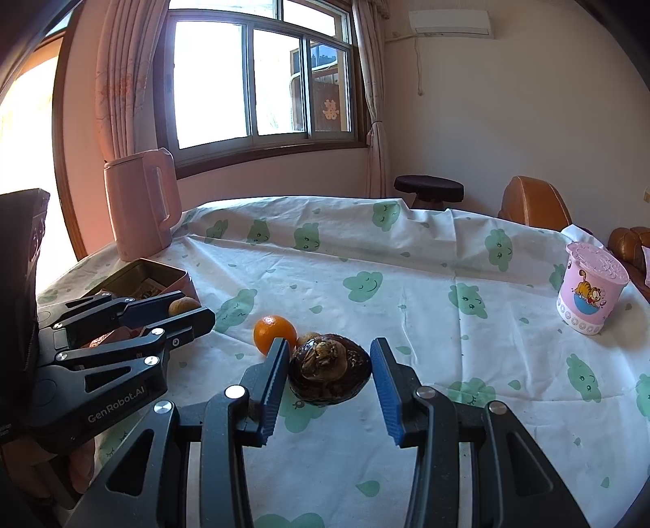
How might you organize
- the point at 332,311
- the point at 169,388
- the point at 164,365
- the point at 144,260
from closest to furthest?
1. the point at 164,365
2. the point at 169,388
3. the point at 332,311
4. the point at 144,260

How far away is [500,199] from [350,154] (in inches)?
56.51

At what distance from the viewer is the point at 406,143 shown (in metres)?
2.09

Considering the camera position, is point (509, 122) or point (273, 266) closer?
point (273, 266)

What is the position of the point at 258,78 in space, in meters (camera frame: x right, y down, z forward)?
(-0.447, -1.309, 1.177)

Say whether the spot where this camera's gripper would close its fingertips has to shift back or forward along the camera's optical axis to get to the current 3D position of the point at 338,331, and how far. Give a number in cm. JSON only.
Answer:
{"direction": "forward", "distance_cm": 9.8}

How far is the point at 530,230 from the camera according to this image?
283 mm

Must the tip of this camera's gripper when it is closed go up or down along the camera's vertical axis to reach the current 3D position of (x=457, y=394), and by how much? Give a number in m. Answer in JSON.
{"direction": "down", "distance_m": 0.048}

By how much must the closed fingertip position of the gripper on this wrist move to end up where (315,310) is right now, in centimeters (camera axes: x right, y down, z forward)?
(-1.4, -0.5, 12.6)

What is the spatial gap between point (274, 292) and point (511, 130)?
7.894 ft

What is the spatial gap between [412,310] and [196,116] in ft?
4.72

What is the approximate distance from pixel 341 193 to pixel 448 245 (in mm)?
1855

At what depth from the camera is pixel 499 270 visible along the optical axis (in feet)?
0.92

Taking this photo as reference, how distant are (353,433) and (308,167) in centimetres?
177.6

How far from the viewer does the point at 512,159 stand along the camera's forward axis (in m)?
1.55

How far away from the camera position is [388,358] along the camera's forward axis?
0.318ft

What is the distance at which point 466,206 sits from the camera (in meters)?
2.03

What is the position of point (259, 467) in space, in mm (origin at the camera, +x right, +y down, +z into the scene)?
(-43, 118, 120)

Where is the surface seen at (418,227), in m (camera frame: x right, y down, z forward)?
(0.126, -0.073, 0.326)

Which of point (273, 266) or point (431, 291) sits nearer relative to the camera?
point (431, 291)

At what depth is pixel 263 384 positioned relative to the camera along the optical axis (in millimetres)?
80

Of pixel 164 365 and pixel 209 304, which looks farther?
pixel 209 304

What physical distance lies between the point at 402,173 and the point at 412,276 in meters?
2.32

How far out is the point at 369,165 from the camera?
2143 millimetres

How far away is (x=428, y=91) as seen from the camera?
1.70 meters

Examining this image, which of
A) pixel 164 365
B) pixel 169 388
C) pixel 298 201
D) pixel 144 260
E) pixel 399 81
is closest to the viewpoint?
pixel 164 365

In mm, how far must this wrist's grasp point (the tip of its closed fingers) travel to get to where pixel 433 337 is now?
124
